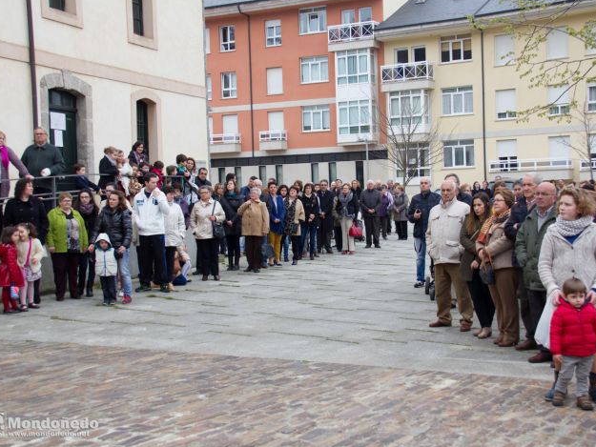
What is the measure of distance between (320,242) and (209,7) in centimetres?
3577

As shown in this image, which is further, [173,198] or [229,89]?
[229,89]

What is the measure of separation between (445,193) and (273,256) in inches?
338

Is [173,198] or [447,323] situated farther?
[173,198]

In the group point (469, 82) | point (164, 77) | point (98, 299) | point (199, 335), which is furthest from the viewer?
point (469, 82)

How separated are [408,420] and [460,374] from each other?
178 cm

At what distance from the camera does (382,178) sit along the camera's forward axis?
163ft

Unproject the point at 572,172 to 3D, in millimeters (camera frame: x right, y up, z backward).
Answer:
(15602, 2925, -44094)

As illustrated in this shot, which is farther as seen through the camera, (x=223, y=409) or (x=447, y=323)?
(x=447, y=323)

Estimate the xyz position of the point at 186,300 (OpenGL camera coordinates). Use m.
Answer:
(-1.91, -1.33, -13.42)

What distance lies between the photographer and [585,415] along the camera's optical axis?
6492mm

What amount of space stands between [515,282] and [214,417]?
440cm

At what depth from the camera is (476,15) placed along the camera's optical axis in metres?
44.0

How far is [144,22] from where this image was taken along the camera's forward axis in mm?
20662

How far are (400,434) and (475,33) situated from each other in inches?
1696

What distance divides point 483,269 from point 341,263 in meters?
9.96

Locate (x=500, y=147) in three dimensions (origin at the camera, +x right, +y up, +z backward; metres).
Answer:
(12.03, 4.54, -46.24)

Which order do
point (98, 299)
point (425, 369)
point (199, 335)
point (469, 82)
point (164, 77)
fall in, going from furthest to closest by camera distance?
point (469, 82)
point (164, 77)
point (98, 299)
point (199, 335)
point (425, 369)

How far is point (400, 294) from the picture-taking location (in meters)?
13.7

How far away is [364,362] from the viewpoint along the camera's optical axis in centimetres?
860

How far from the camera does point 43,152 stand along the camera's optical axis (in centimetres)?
1466

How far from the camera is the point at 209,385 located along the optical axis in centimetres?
764

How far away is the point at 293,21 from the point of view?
5202 cm
